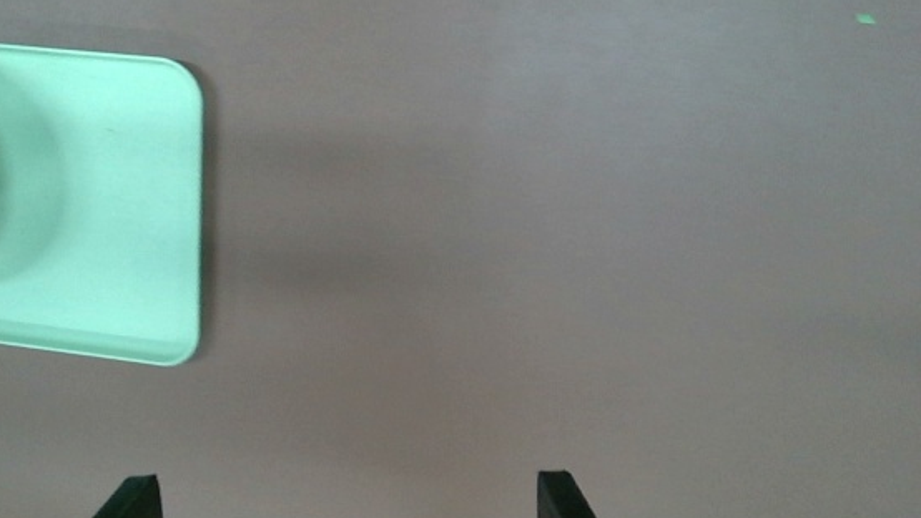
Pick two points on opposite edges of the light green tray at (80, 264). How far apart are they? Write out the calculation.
Real size ≈ 27.0 cm
Edge pixels: (14, 345), (40, 49)
Apparent size = √((40 − 14)² + (345 − 49)²) = 297 px
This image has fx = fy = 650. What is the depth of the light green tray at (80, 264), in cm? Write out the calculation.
Distance = focal length × real size / apparent size = 650 × 27.0 / 297 = 59.1 cm
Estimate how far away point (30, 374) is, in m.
0.604
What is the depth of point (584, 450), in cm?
55.4
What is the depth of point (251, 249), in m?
0.545
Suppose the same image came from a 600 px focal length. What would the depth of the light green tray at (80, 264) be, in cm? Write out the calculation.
Distance = focal length × real size / apparent size = 600 × 27.0 / 297 = 54.5 cm
